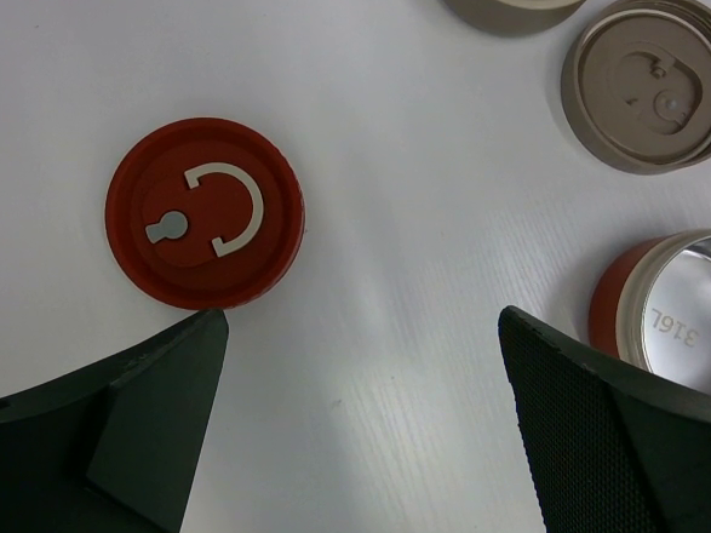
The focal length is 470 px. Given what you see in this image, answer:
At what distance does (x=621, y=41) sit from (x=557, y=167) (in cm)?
9.5

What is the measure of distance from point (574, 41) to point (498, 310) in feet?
0.603

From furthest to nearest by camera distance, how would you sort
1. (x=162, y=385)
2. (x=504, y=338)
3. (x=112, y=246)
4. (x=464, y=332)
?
(x=464, y=332)
(x=112, y=246)
(x=504, y=338)
(x=162, y=385)

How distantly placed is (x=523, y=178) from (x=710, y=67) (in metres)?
0.146

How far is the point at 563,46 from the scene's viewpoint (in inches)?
12.23

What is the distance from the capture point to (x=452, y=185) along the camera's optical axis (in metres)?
0.301

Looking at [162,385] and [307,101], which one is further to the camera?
[307,101]

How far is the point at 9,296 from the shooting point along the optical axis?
0.922 feet

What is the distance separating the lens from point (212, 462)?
28.2cm

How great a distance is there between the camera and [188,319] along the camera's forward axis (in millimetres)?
133

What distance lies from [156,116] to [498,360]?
26.2 centimetres

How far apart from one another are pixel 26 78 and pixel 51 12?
0.148 feet

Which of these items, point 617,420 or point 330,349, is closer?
point 617,420

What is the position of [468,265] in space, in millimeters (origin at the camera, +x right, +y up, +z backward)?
(71, 0, -298)

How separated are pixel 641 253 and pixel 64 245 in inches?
13.53

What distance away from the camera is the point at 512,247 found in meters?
0.300

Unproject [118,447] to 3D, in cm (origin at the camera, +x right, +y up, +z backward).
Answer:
(-4.4, -3.3, -8.7)

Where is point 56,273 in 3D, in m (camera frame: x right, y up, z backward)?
(-0.181, -0.004, -0.283)

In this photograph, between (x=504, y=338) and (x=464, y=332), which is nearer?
(x=504, y=338)

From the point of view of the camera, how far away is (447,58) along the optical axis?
0.305 m

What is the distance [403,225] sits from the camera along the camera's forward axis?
0.297 meters

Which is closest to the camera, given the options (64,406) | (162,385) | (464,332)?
(64,406)

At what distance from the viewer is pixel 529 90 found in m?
0.308
